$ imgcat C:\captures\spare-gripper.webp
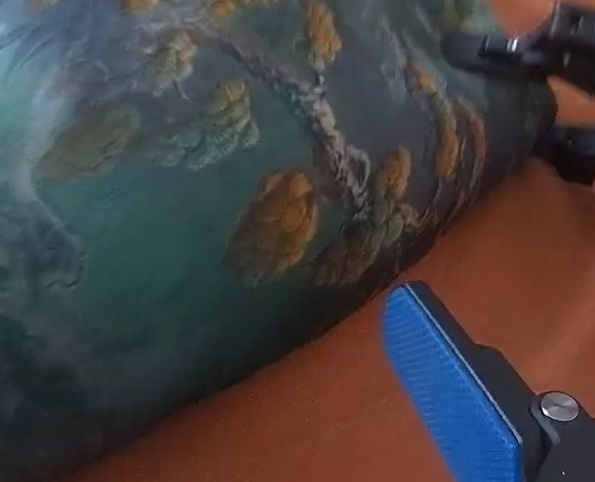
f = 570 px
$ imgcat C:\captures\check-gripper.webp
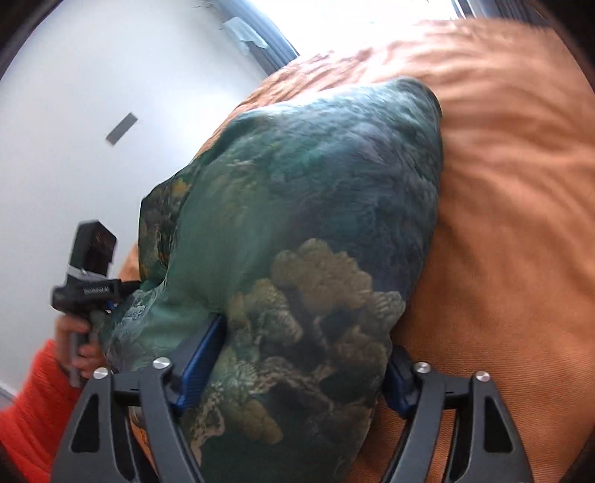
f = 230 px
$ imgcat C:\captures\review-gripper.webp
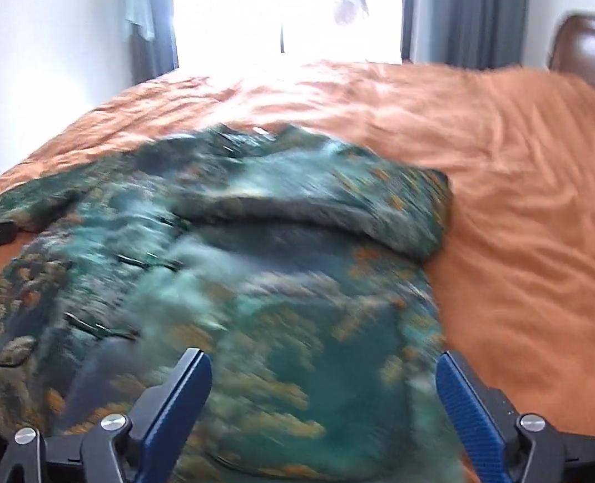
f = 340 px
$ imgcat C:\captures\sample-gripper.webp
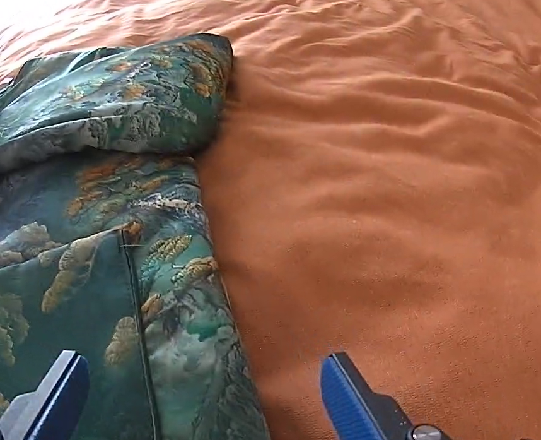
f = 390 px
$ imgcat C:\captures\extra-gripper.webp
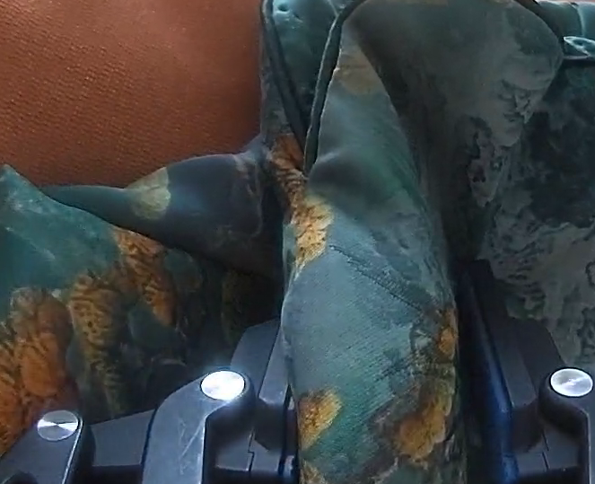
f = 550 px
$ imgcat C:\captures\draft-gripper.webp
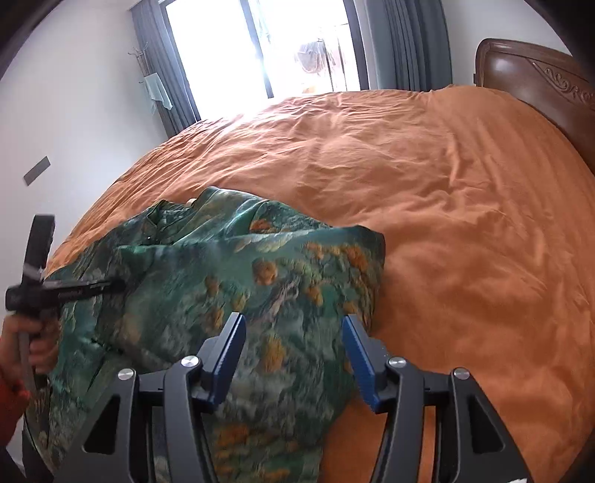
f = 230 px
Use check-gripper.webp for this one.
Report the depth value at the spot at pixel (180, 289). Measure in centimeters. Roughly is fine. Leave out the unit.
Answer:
11
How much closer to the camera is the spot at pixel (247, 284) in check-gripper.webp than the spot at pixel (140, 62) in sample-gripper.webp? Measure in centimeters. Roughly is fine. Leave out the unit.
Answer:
23
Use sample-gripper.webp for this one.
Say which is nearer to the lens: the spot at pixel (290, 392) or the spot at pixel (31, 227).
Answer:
spot at pixel (290, 392)
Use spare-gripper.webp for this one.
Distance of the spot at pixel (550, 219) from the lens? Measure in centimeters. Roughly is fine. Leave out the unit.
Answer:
27
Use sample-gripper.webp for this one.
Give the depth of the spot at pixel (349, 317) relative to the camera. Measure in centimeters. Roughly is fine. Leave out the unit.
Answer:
16
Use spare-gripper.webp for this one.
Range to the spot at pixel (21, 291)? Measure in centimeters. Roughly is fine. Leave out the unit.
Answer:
13
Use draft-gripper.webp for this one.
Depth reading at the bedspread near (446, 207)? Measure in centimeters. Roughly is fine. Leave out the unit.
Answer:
27
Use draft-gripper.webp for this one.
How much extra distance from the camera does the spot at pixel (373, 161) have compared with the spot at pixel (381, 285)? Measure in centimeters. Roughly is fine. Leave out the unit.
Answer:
18
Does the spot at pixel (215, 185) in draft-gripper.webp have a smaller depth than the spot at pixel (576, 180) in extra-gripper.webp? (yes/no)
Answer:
No
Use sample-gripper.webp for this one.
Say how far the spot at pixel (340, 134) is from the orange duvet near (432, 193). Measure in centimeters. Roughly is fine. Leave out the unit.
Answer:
8
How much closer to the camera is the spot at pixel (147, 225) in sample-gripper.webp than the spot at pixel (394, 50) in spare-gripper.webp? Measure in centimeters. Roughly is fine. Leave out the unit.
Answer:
3
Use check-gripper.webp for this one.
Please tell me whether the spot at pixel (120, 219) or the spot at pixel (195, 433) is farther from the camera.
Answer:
spot at pixel (120, 219)
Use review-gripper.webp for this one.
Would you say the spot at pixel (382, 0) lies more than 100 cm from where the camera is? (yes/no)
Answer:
Yes
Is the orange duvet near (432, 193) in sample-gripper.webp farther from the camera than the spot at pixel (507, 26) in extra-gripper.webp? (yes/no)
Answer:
Yes
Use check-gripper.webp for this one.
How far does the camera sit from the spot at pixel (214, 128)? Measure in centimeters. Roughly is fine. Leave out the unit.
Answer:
161
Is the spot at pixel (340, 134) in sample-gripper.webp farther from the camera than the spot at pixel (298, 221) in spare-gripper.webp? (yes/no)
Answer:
Yes
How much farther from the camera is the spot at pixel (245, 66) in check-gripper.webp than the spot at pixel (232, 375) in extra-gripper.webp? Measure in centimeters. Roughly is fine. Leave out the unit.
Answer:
159
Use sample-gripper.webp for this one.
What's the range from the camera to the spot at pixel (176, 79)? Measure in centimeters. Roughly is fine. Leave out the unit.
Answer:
29
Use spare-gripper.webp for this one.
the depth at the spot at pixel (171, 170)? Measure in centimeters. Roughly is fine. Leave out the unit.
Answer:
16
